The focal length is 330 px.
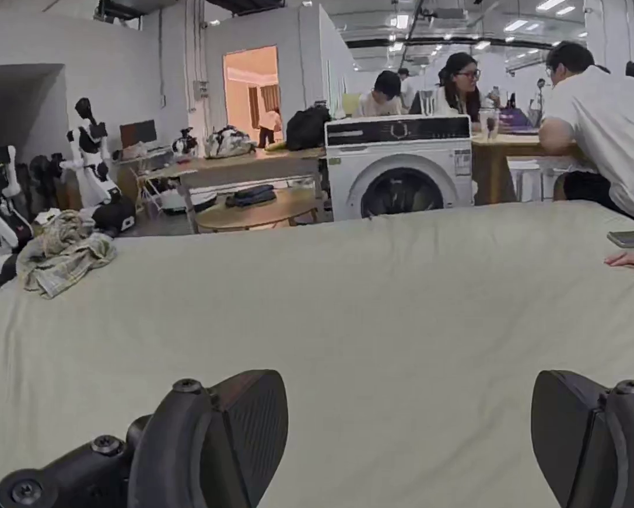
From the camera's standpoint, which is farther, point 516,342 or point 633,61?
point 633,61

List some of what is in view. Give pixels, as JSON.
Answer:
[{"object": "crumpled yellow-and-grey plaid shirt", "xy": [63, 253]}]

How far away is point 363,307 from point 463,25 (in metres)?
8.799

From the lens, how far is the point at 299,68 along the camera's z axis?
18.172 ft

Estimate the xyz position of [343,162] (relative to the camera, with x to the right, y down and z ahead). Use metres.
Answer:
(0.098, -0.360, 1.275)

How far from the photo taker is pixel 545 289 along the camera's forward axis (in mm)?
452

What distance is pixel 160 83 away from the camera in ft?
17.421

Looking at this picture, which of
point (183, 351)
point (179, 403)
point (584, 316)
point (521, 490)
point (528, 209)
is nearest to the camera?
point (179, 403)

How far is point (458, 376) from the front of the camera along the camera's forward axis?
0.343 m

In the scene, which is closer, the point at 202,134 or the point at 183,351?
the point at 183,351

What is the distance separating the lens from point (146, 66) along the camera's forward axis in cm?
501.3

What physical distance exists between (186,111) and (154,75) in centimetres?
102.3

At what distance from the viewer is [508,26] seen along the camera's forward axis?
5872 mm

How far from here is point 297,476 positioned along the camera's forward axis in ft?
0.893

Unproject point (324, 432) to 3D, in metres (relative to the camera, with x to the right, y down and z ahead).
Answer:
(-0.001, 0.183, 0.315)

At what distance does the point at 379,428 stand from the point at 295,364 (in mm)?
151

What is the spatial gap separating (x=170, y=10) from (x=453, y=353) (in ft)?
22.897

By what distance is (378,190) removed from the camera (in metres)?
1.318
